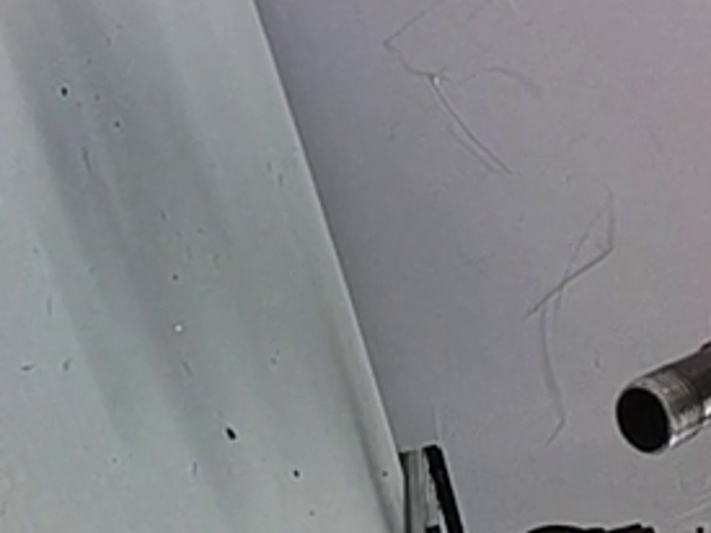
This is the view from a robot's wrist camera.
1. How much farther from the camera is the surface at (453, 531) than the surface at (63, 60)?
50.6 centimeters
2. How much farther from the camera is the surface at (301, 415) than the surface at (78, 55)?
15.9 centimeters
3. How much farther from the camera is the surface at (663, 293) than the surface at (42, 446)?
54.5 centimeters
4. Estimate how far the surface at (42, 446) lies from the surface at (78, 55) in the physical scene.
12.6 centimeters
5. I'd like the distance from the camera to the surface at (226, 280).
33.7 centimeters
